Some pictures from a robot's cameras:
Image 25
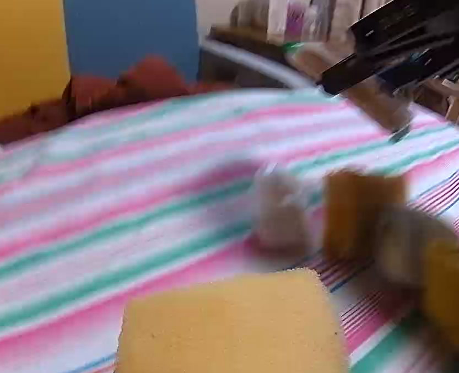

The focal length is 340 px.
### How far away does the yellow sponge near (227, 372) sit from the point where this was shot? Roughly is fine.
83 millimeters.

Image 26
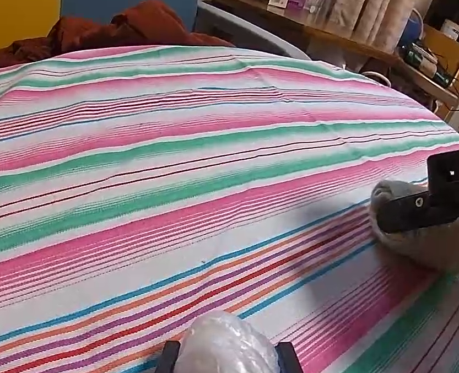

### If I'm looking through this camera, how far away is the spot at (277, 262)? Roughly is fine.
169 millimeters.

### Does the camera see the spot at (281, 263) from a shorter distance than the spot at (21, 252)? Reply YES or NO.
NO.

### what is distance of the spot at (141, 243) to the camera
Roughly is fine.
156 millimeters.

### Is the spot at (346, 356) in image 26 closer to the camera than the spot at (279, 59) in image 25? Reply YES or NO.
YES.

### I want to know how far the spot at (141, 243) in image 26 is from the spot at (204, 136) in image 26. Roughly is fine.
118 millimeters.

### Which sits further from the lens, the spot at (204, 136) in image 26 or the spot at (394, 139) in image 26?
The spot at (394, 139) in image 26.

